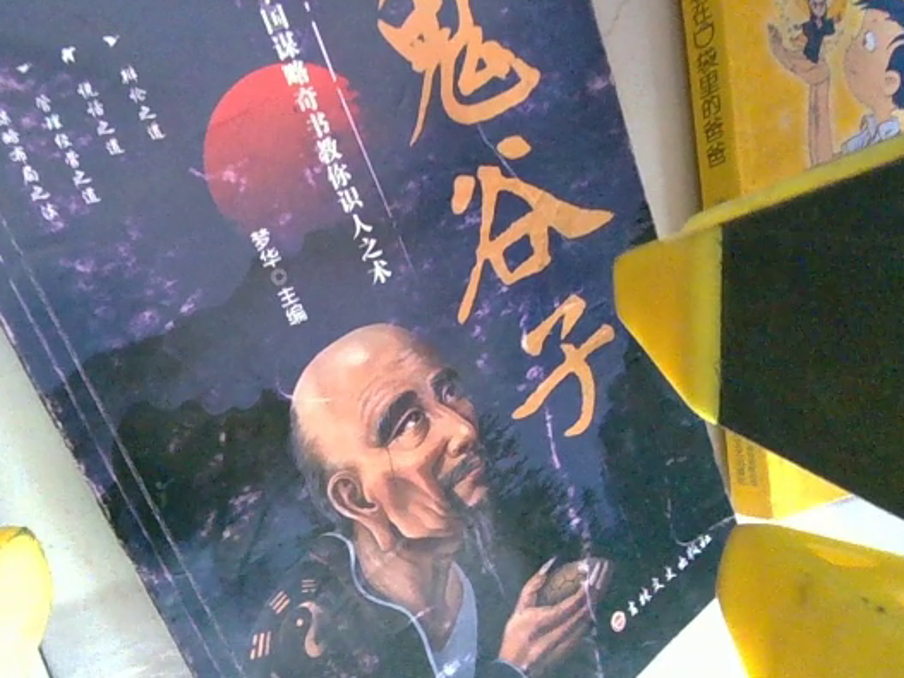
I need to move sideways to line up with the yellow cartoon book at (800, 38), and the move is 14.1 centimeters to the right.
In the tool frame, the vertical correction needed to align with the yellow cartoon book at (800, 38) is 5.7 centimeters up.
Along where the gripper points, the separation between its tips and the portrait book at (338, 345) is 6.0 centimeters.
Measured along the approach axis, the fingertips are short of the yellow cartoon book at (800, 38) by 17.4 centimeters.
